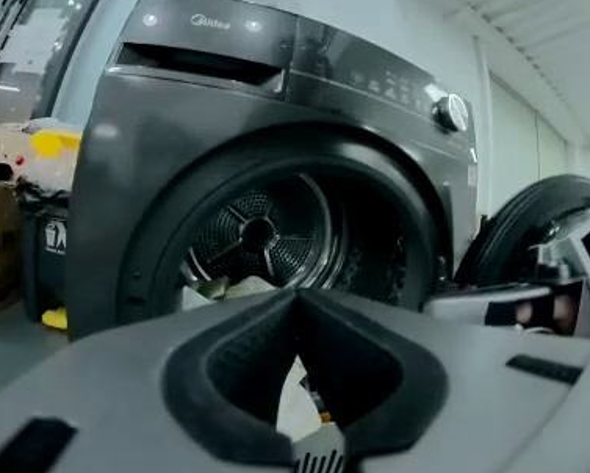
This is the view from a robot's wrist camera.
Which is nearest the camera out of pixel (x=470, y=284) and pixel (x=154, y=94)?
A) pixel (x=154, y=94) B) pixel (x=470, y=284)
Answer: A)
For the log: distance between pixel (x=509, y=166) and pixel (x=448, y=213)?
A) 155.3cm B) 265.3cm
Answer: B)
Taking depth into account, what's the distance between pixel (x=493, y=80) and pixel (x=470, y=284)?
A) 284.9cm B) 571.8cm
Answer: A)
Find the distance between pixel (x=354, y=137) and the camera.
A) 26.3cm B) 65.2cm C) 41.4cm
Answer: A)
